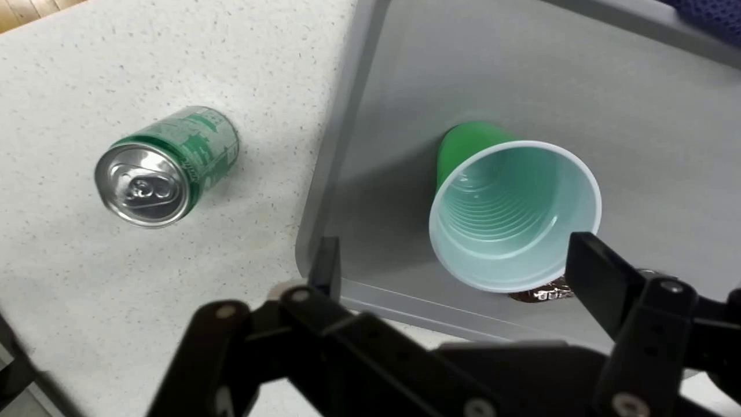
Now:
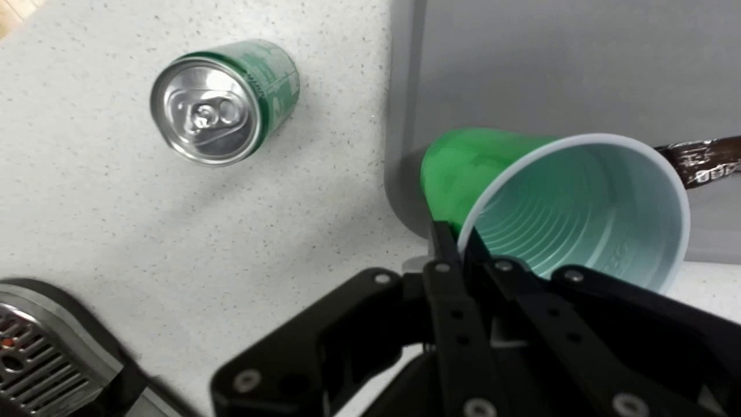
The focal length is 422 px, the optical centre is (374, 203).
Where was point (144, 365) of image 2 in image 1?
[35, 359]
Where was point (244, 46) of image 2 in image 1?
[190, 124]
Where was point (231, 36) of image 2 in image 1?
[187, 98]
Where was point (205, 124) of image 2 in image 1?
[140, 194]
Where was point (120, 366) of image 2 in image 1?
[11, 358]
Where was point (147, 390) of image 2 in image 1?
[33, 385]
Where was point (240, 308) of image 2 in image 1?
[144, 324]
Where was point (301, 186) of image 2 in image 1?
[223, 231]
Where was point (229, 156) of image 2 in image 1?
[159, 220]
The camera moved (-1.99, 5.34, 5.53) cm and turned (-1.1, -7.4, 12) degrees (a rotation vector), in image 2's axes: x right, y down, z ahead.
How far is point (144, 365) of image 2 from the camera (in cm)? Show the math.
Same point in image 1: (35, 359)
Lens distortion: small
Without the rotation = (35, 359) rotated by (1.1, 7.4, -12) degrees = (153, 393)
Parallax in y = 393 - 365 = 28 px
Pixels from centre = 393 - 203 = 190 px
Depth = (focal length * move down - pixels from centre * move ahead) / parallax = (422 * 5.34 - 190 * 5.53) / 28 = (2253.48 - 1050.7) / 28 = 1202.78 / 28 = 43.0 cm
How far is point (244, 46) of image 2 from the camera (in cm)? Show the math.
Same point in image 1: (190, 124)
Lens distortion: small
Without the rotation = (190, 124) rotated by (1.1, 7.4, -12) degrees = (239, 152)
Parallax in y = 152 - 46 = 106 px
Pixels from centre = 152 - 203 = -51 px
Depth = (focal length * move down - pixels from centre * move ahead) / parallax = (422 * 5.34 - (-51) * 5.53) / 106 = (2253.48 - (-282.03)) / 106 = 2535.51 / 106 = 23.9 cm
